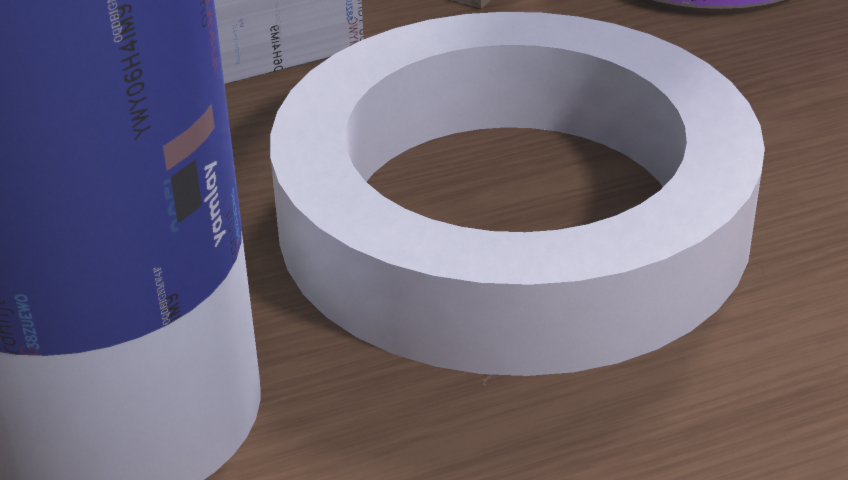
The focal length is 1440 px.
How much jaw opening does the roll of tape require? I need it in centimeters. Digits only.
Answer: 10.3
